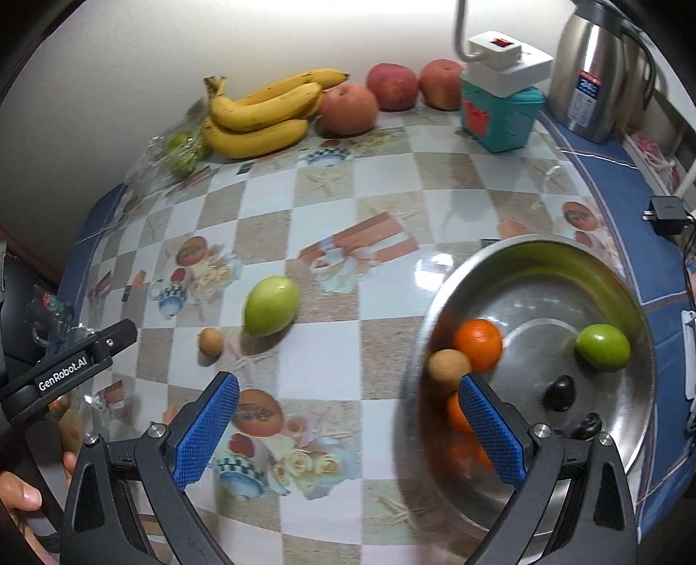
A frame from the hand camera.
In the real world, how wide is the loose green fruit located at (271, 311)? Roughly is fine.
approximately 43 mm

How far away from the viewer does the loose green fruit located at (271, 311) sit? Roughly is fine.
approximately 191 mm

Tell me how far into the scene the small brown fruit located at (211, 342) sits, measured from the camera. Roughly is fine.
approximately 208 mm

